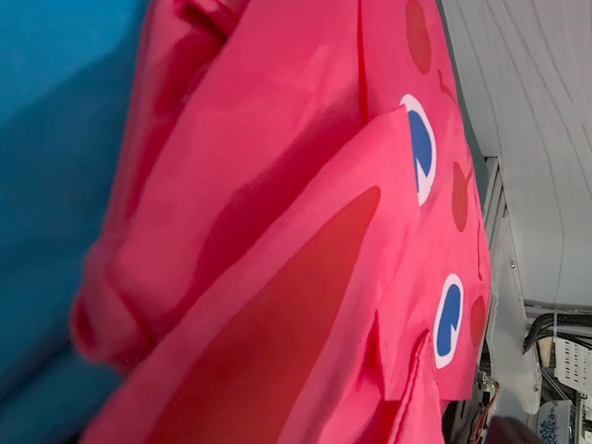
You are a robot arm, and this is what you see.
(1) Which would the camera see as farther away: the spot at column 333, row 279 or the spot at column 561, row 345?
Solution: spot at column 561, row 345
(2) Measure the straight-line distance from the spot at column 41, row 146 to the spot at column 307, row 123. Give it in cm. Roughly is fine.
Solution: 6
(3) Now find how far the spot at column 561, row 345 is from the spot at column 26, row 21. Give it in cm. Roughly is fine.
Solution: 74
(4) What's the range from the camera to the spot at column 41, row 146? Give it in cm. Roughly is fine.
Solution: 7
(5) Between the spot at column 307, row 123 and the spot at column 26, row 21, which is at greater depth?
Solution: spot at column 307, row 123
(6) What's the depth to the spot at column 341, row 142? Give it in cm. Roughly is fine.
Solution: 12
